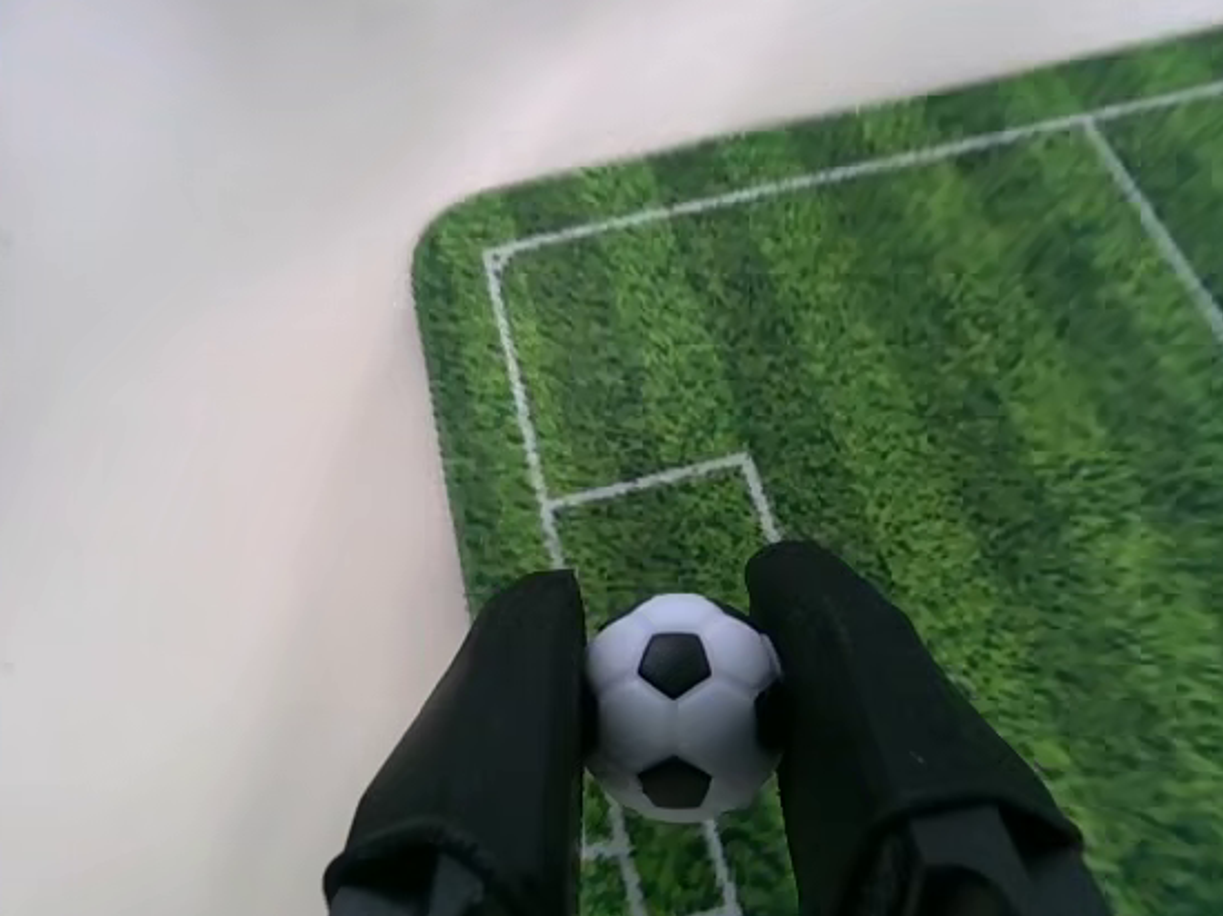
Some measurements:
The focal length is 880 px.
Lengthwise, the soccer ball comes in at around 22 mm.
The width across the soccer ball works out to 15 mm.
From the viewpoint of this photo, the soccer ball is 81 mm away.
